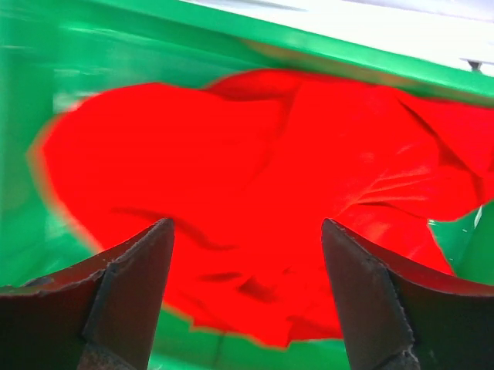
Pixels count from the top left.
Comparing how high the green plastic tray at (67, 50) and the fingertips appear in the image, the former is higher.
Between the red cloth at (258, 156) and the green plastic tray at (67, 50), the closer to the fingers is the red cloth.
